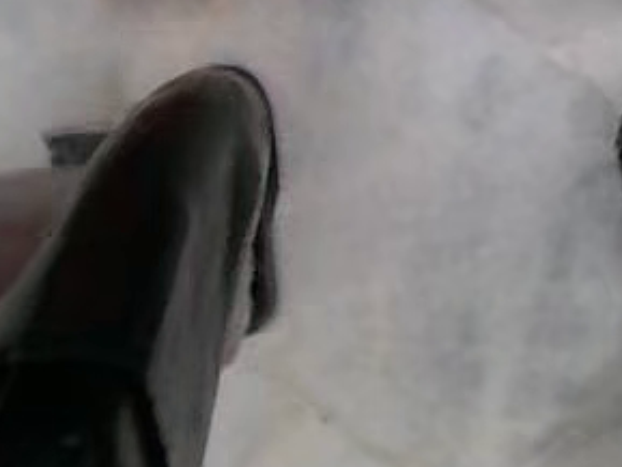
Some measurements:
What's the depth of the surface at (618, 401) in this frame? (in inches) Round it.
27 inches
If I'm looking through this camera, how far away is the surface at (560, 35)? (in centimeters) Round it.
62 centimeters
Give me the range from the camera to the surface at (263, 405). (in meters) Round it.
0.68 meters
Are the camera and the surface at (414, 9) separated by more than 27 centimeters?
yes
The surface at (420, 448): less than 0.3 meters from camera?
no
